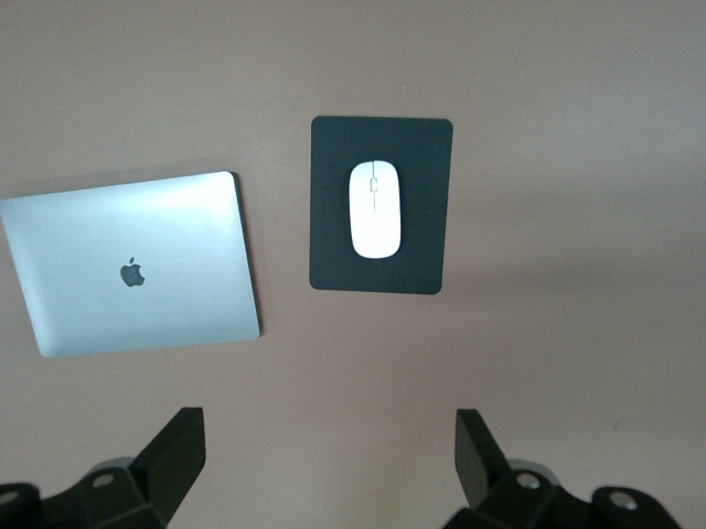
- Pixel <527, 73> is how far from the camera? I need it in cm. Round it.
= 48
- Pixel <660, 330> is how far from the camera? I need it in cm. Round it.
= 53
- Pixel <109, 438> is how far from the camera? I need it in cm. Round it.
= 60
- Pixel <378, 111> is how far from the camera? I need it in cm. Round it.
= 49
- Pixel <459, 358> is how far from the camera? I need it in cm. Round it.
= 55
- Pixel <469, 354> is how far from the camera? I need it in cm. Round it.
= 55
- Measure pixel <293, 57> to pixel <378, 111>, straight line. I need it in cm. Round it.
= 11
